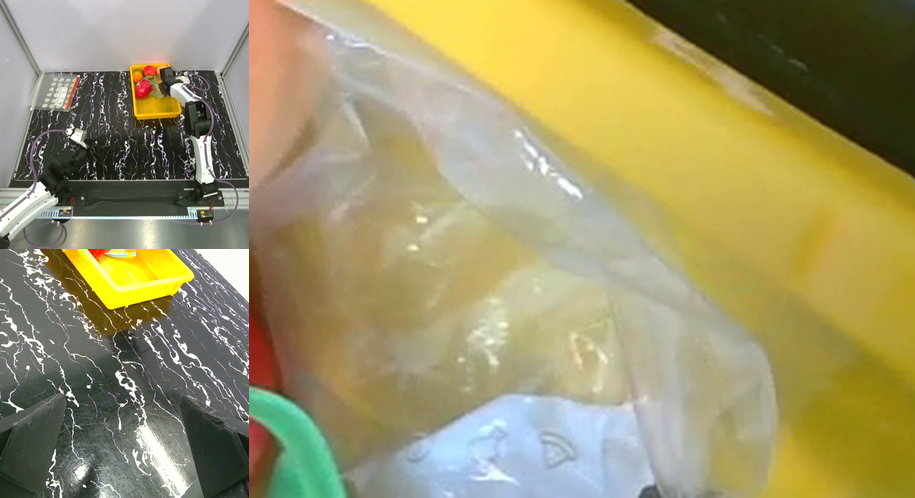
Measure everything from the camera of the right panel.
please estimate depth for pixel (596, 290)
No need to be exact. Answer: approx. 7 inches
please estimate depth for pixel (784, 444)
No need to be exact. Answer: approx. 6 inches
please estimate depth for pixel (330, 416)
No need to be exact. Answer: approx. 8 inches
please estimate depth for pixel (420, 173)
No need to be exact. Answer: approx. 7 inches
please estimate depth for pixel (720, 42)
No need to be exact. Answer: approx. 6 inches
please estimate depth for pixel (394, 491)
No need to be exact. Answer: approx. 8 inches
